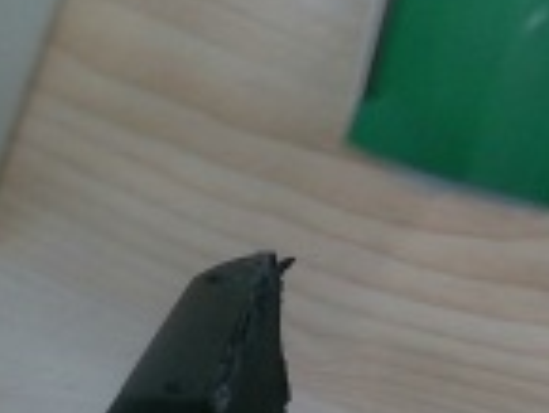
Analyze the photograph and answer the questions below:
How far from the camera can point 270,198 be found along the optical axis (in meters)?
0.24

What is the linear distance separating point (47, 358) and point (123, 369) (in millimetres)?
23

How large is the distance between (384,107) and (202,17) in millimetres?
152

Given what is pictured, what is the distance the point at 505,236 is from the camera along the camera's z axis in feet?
0.77

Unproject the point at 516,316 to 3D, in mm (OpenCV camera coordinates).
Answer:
(73, 33, 238)

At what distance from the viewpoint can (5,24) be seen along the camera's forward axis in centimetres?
20.8

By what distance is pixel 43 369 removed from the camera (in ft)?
0.84

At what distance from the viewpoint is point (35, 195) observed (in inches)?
9.83

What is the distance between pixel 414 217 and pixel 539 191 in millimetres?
146

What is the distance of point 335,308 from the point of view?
244 mm

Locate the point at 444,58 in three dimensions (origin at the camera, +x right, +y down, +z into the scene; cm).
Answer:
(1.9, -1.6, 9.2)

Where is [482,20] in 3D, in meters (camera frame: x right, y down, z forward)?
(0.023, -0.020, 0.090)

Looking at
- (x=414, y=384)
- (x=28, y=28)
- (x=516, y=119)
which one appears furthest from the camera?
(x=414, y=384)

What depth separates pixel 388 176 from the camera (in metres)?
0.24

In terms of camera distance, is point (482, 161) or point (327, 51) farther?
point (327, 51)

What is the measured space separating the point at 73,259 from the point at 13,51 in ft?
0.20

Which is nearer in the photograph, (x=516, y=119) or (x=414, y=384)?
(x=516, y=119)

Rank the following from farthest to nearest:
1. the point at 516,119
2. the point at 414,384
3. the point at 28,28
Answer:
the point at 414,384 → the point at 28,28 → the point at 516,119

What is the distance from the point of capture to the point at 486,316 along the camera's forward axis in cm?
23.9

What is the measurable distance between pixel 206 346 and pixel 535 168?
0.138ft

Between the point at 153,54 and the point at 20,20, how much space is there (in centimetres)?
3.6

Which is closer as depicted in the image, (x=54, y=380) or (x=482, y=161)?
(x=482, y=161)

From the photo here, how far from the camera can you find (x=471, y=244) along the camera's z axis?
23.7cm
